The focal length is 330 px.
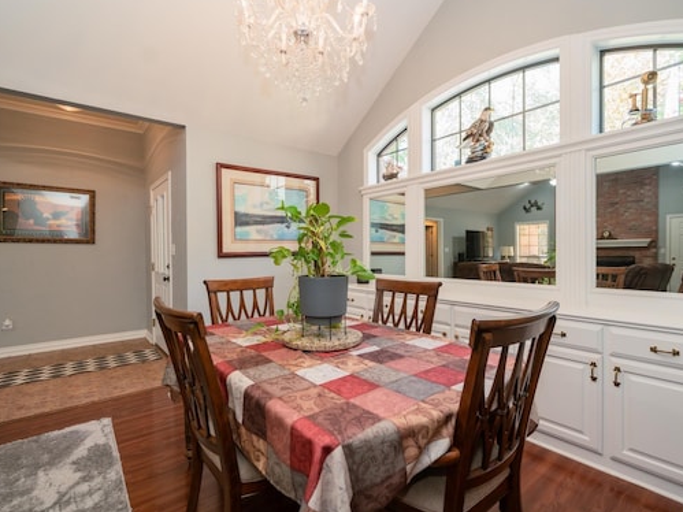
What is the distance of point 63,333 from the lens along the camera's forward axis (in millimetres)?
4253

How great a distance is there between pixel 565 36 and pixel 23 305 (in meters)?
6.01

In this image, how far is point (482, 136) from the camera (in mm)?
2759

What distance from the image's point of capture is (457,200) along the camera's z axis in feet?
9.61

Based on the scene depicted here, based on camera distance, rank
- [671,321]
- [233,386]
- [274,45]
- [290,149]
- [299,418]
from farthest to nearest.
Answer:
[290,149]
[274,45]
[671,321]
[233,386]
[299,418]

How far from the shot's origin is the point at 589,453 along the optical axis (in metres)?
1.94

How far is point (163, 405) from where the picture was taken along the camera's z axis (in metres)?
2.68

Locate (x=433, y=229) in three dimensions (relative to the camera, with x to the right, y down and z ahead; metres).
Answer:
(0.87, -0.26, 3.17)

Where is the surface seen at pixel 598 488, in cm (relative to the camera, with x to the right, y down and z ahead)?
(133, 120, 176)

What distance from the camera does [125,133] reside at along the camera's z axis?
4603mm

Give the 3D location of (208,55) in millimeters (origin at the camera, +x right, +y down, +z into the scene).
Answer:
(-1087, -1643, 2706)

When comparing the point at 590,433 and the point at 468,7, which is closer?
the point at 590,433

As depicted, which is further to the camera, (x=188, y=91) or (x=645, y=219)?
(x=188, y=91)

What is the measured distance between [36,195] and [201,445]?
4412 mm

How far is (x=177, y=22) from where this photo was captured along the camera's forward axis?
2439mm

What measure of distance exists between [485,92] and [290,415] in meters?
3.00

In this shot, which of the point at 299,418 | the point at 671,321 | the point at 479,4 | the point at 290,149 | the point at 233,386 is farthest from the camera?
the point at 290,149

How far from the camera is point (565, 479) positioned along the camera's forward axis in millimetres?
1820

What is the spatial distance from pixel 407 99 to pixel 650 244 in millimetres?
2365

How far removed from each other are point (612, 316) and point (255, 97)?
3226mm

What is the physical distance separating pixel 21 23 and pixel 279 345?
271cm

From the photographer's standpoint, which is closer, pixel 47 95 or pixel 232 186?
pixel 47 95

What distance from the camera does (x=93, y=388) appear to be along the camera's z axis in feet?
9.90
